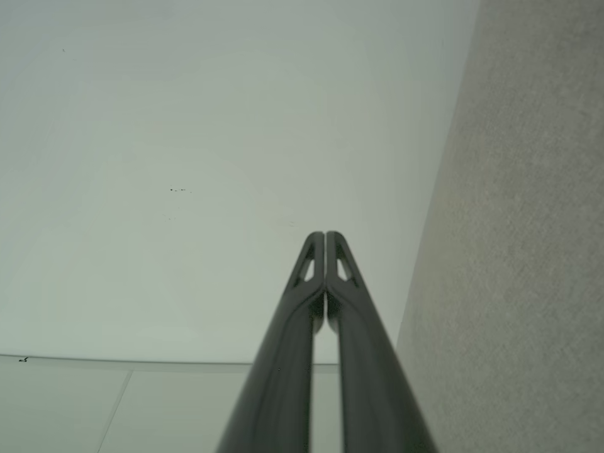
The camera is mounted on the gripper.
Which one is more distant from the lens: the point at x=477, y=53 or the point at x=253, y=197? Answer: the point at x=253, y=197
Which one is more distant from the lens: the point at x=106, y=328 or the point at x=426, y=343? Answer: the point at x=106, y=328
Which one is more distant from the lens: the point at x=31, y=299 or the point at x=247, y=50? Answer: the point at x=31, y=299
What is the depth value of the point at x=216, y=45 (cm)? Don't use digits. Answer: fifty-two centimetres
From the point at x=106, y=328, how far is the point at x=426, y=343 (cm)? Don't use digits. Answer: ninety-seven centimetres
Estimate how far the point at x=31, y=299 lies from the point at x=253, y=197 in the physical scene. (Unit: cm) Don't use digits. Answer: seventy-eight centimetres
